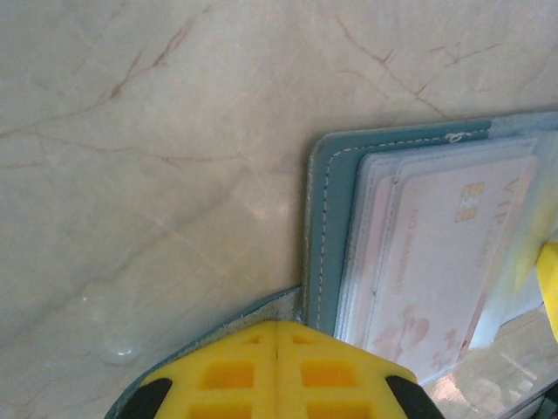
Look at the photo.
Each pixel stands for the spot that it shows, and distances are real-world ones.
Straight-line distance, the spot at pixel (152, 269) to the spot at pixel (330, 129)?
4.9 cm

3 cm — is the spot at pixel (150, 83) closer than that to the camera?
no

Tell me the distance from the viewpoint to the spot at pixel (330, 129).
7.7 cm

